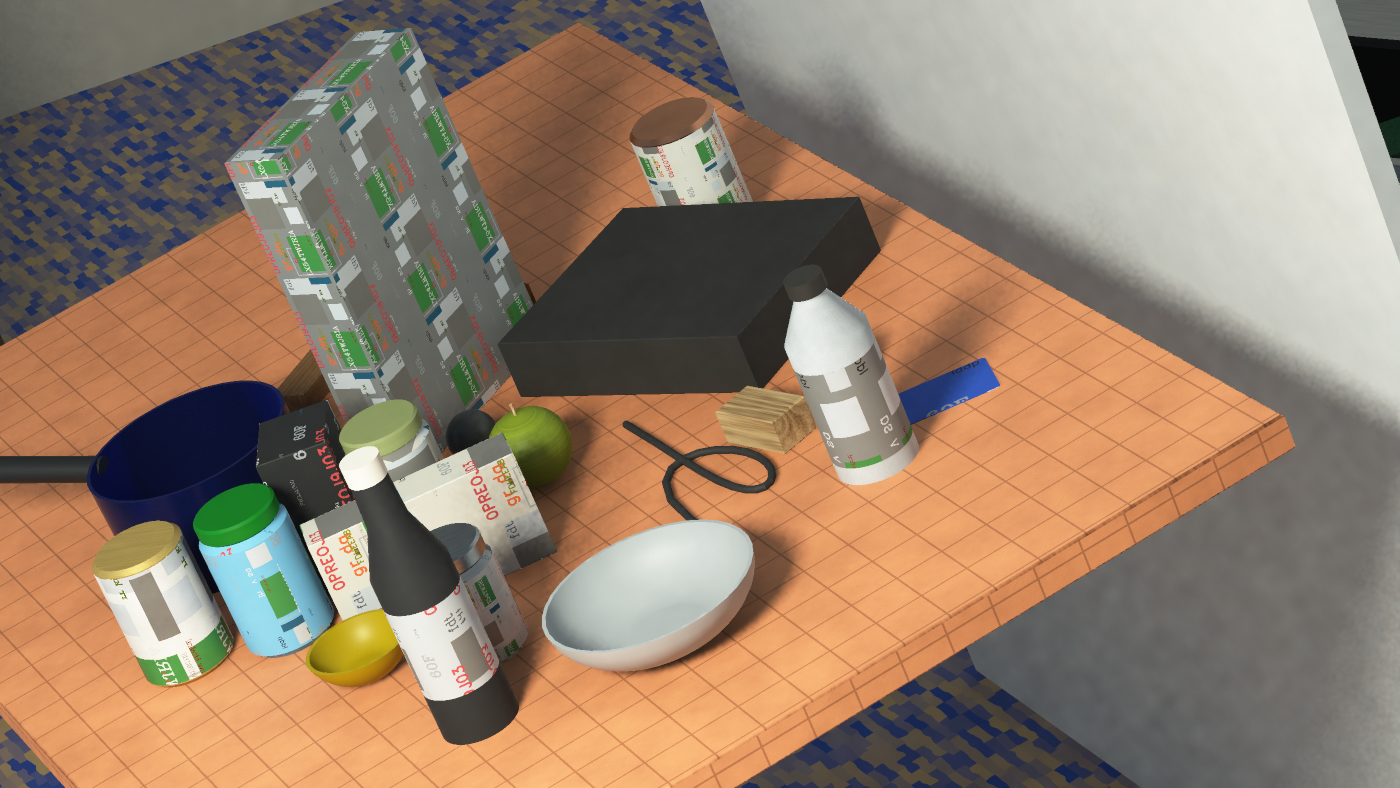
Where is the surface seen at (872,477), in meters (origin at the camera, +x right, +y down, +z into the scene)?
(0.128, 0.062, 3.837)

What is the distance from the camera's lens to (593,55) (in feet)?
15.47

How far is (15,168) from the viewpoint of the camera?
7299mm

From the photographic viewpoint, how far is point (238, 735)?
12.679 ft

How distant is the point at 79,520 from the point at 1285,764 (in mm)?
1066

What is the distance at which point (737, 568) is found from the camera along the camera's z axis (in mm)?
3763

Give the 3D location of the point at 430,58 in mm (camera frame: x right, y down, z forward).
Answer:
(-369, -459, 7087)

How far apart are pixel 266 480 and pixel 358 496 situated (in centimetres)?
31.5

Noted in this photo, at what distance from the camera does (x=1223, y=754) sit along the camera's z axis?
4.64 meters

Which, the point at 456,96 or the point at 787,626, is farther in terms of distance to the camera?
the point at 456,96

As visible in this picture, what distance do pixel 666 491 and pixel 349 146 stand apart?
1.268ft

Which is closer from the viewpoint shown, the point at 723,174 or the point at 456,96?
the point at 723,174

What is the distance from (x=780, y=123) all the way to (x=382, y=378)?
0.85 meters

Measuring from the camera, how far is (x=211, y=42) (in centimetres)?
742.3

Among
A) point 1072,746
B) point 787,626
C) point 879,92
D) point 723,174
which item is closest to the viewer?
point 787,626

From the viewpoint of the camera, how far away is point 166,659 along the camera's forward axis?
12.955 feet

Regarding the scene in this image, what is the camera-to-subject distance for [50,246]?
7011mm
